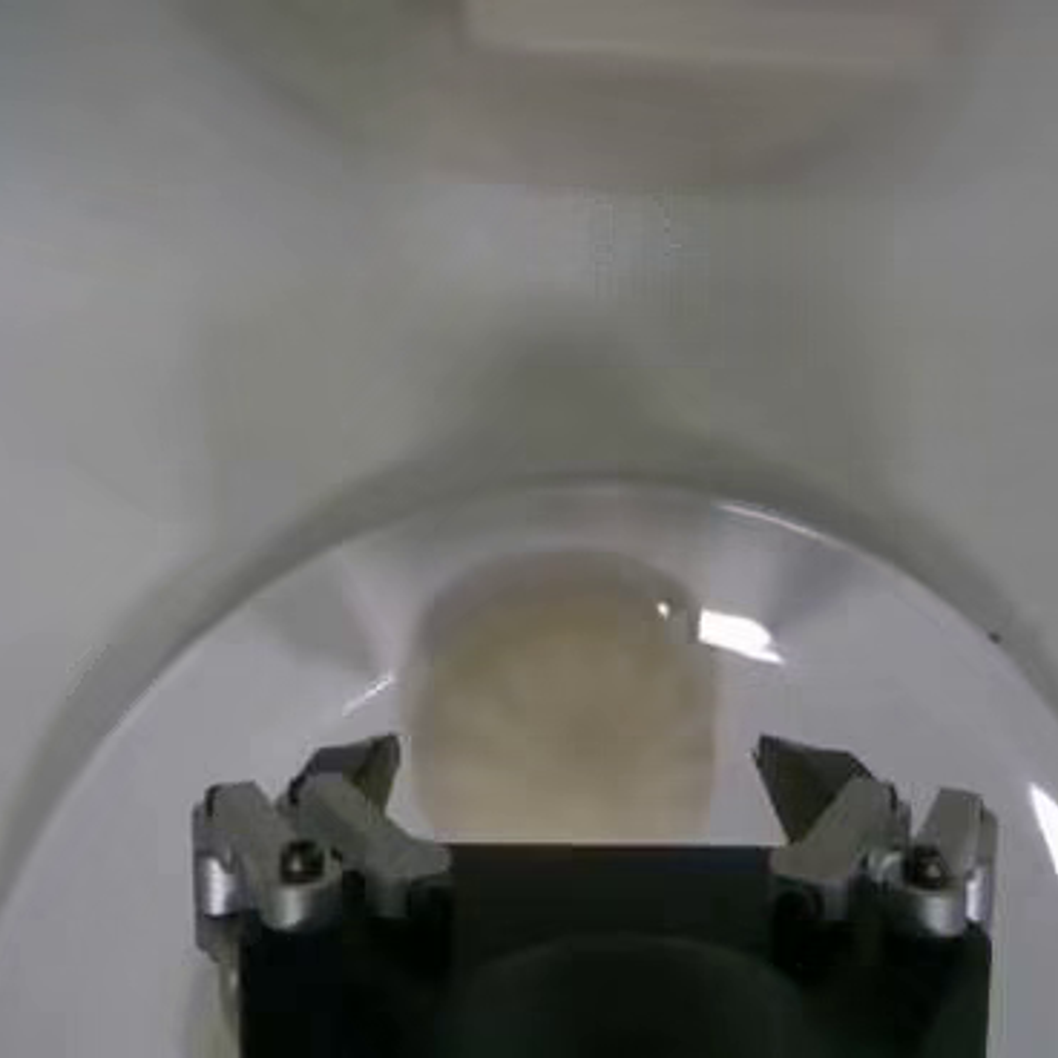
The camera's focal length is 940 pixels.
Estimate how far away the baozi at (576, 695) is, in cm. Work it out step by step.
Actual size ≈ 8.7 cm
Edge pixels: (401, 695), (717, 695)
Apparent size = 717 − 401 = 316 px
Distance = focal length × actual size / apparent size = 940 × 8.7 / 316 = 25.9 cm
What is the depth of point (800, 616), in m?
0.262
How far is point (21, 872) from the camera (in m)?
0.235
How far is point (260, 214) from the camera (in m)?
0.266
